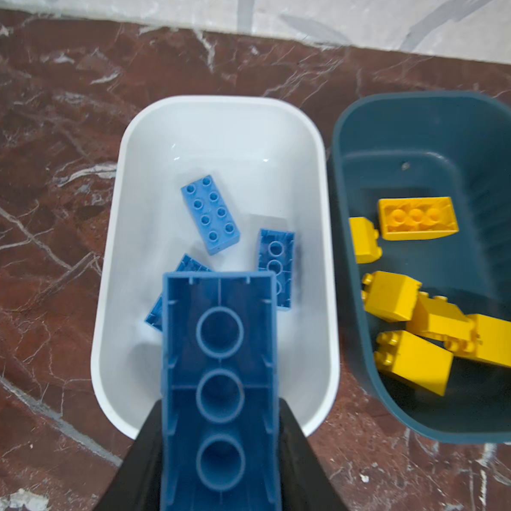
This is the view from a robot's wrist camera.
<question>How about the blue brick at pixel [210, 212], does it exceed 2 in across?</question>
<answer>no</answer>
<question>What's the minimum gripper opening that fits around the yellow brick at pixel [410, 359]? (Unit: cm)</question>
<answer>3.4 cm</answer>
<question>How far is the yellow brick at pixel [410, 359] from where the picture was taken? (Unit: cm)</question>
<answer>21.9 cm</answer>
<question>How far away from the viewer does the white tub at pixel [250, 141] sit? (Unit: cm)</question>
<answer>27.7 cm</answer>
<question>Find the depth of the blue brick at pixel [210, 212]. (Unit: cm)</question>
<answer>26.4 cm</answer>
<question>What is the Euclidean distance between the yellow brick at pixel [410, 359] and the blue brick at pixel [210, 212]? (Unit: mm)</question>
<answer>194 mm</answer>
